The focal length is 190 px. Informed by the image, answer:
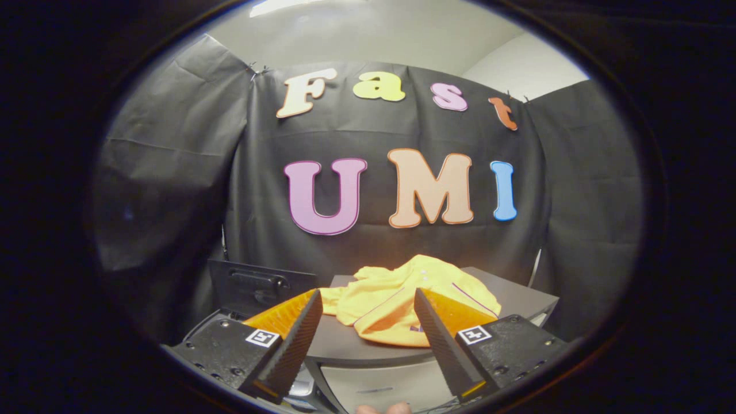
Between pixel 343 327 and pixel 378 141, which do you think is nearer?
pixel 343 327

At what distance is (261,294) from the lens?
395 mm

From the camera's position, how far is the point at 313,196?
629mm

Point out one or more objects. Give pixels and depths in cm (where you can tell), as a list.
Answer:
- dark lid [259,284]: 38.7 cm
- yellow garment [397,293]
- dark bench [345,345]: 15.5 cm

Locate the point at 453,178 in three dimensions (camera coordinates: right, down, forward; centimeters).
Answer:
(28.4, -14.5, 60.9)

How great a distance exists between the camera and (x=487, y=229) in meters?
0.637

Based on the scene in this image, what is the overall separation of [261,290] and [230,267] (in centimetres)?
11.6

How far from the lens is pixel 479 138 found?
2.057 feet

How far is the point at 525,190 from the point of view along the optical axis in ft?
2.130

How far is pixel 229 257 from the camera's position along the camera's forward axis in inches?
21.69

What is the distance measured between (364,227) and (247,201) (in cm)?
45.9

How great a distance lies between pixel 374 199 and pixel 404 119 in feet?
1.201

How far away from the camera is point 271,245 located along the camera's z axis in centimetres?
62.7

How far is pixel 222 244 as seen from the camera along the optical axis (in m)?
0.545

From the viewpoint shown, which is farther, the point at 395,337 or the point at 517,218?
the point at 517,218

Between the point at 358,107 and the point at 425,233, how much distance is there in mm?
592

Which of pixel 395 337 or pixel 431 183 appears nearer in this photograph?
pixel 395 337

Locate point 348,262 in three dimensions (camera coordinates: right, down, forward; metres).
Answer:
(-0.084, 0.191, 0.631)
